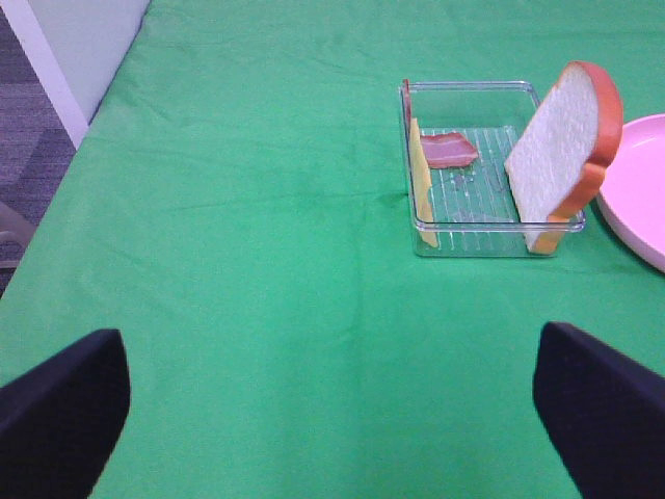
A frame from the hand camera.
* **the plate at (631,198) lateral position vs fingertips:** Right by 27.7 cm
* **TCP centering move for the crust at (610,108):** Right by 19.7 cm, up by 2.2 cm
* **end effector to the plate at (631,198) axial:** 34.2 cm
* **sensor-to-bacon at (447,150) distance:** 51.8 cm
